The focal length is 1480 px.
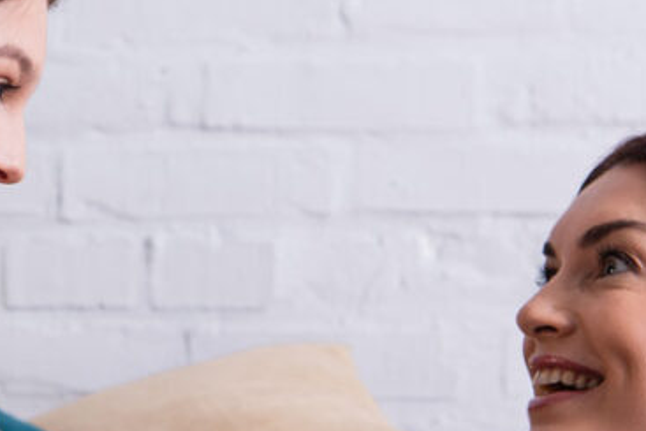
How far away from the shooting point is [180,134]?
6.15 feet

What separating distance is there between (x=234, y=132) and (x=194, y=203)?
10cm

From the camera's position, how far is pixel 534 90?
188cm

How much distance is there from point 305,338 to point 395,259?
154mm

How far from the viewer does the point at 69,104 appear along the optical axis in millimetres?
1869

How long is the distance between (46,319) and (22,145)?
80 centimetres

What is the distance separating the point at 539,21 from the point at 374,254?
1.15 feet

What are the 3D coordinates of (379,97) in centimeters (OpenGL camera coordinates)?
(7, 15, -188)

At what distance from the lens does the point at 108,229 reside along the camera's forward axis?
187cm

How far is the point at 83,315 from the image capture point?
1.87m

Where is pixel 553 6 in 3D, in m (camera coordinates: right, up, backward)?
(0.28, 0.26, -1.88)

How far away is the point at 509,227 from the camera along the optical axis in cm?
188

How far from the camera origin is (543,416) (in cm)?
107

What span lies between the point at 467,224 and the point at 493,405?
23 cm

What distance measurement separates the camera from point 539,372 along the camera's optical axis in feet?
3.60

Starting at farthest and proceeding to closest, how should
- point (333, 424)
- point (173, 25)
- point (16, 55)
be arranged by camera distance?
point (173, 25) > point (333, 424) > point (16, 55)

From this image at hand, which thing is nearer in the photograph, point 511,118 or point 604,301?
point 604,301

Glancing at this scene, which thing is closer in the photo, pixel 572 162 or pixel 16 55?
pixel 16 55

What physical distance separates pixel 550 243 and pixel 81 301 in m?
0.87

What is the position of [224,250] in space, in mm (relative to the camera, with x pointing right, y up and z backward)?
(-125, -45, -1877)

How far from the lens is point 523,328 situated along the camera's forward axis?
1.09 metres

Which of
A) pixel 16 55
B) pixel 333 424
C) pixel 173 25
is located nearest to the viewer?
pixel 16 55
